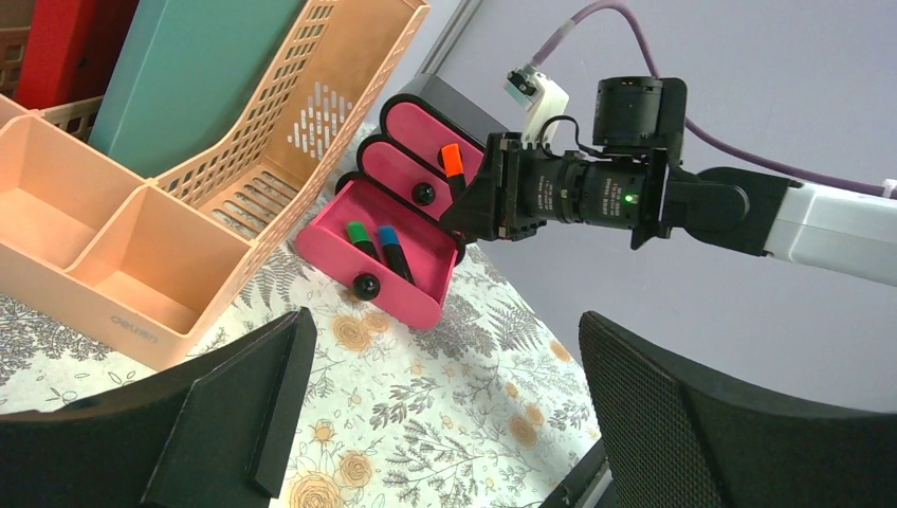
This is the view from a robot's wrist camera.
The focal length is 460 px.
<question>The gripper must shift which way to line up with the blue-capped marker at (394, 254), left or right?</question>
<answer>left</answer>
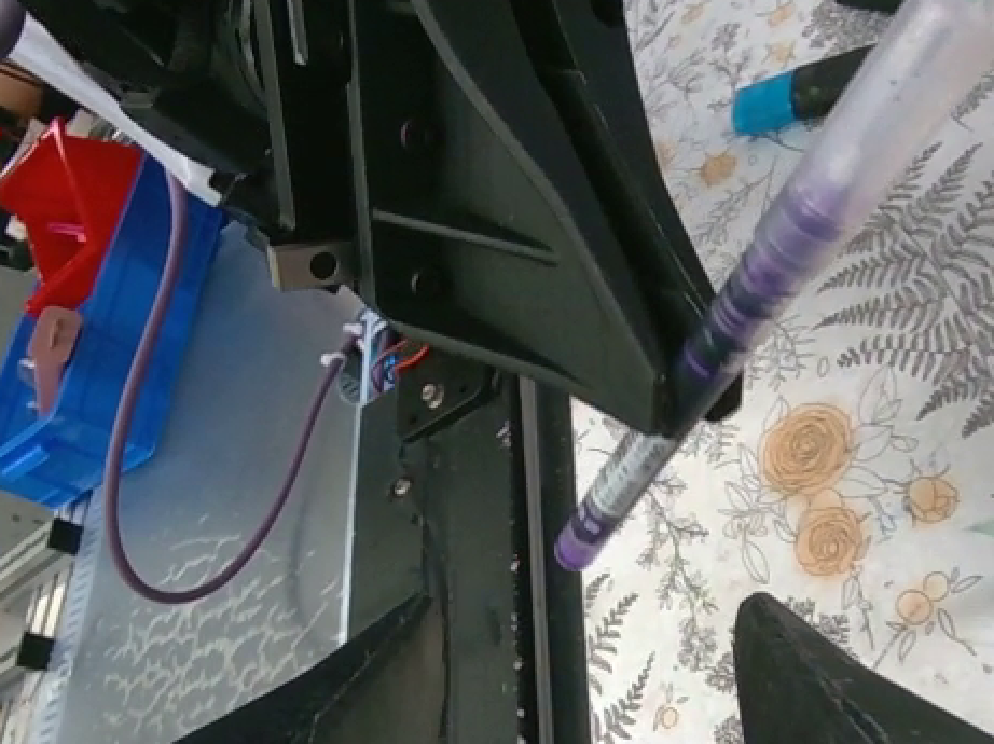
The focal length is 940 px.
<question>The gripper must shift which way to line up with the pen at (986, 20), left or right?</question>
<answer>right</answer>
